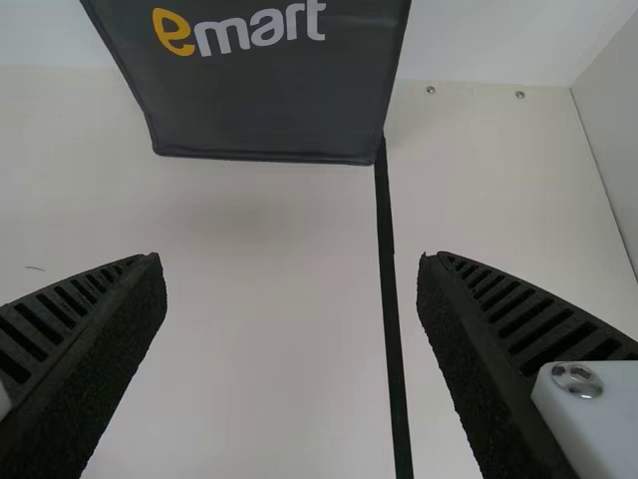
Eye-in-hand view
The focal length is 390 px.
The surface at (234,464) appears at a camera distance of 370mm.
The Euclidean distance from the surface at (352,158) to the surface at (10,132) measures 457mm.
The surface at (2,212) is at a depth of 465mm.
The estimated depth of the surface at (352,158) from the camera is 514mm.
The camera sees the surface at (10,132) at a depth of 516mm.
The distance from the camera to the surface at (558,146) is 565mm.
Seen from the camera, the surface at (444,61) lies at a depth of 572mm.
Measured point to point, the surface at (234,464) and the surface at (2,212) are 400mm apart.
